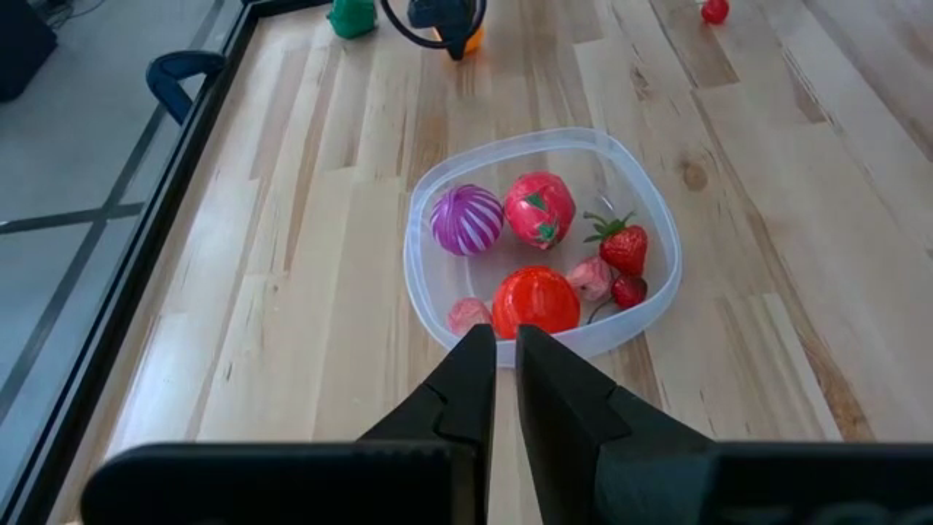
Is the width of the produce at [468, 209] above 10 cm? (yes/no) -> No
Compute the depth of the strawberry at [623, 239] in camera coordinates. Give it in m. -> 0.317 m
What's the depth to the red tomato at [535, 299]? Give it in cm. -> 28.8 cm
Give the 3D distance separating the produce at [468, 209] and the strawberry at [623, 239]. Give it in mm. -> 106 mm
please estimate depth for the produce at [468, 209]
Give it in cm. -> 31.9 cm
